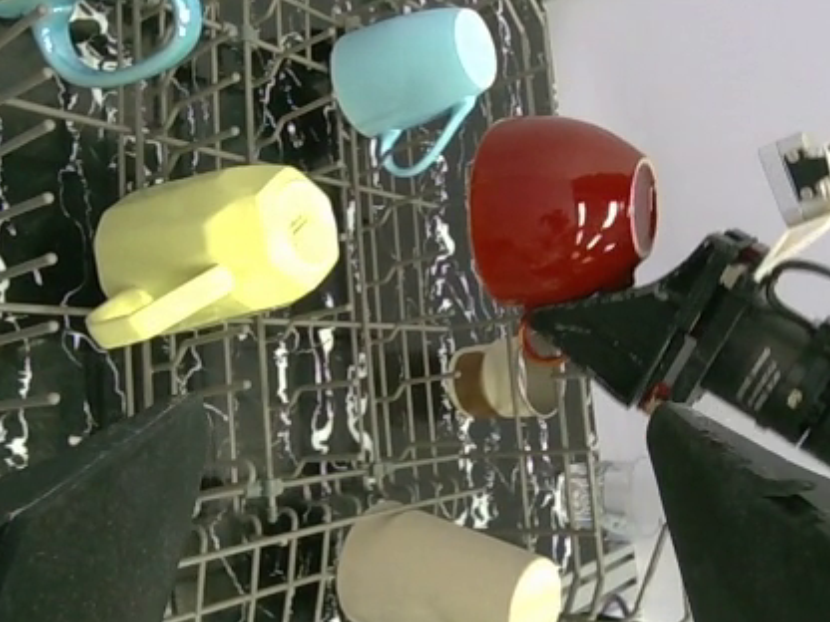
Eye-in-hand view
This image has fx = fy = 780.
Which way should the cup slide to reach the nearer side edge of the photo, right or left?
Left.
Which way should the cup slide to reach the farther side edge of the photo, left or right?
Right.
